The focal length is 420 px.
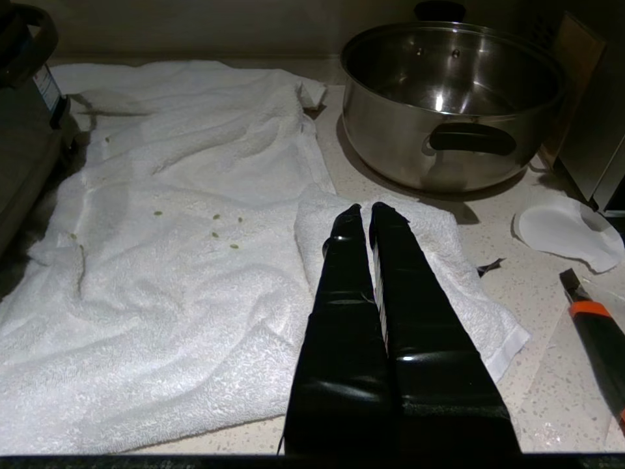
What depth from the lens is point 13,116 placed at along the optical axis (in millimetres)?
389

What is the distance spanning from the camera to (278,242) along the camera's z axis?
1.348 ft

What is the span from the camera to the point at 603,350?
1.027 ft

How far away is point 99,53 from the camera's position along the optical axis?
67.7 centimetres

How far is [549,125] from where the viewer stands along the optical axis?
0.426 metres

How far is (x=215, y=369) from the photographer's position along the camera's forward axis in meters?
0.317

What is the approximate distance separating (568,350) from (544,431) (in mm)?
76

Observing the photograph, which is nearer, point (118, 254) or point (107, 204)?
point (118, 254)

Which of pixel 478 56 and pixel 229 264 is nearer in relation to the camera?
pixel 229 264

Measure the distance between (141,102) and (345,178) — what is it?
0.312m

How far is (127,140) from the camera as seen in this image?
524mm

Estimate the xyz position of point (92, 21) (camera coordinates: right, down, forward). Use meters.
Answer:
(-0.320, -0.312, 0.640)

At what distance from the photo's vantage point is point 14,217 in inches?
15.28

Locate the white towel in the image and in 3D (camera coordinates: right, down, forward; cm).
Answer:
(181, 260), at (-11.9, 2.5, 39.7)

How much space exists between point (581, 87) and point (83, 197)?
1.774ft

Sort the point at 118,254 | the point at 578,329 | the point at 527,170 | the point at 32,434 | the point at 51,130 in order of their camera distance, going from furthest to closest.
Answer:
the point at 527,170 → the point at 51,130 → the point at 118,254 → the point at 578,329 → the point at 32,434

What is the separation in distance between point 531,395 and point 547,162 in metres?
0.315

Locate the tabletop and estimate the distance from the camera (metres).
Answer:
[571, 385], 0.306 metres

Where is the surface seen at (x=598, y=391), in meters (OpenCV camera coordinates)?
(0.216, 0.119, 0.302)
